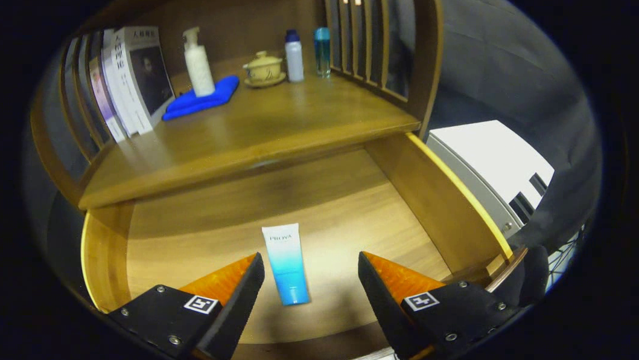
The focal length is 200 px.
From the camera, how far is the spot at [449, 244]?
0.201 m
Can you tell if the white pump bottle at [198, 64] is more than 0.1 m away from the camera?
Yes
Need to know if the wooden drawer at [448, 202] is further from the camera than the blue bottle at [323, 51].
No
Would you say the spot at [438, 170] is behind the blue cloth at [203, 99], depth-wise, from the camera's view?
No
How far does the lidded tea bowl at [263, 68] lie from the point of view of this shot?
0.297 m
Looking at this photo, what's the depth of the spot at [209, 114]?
0.270 m
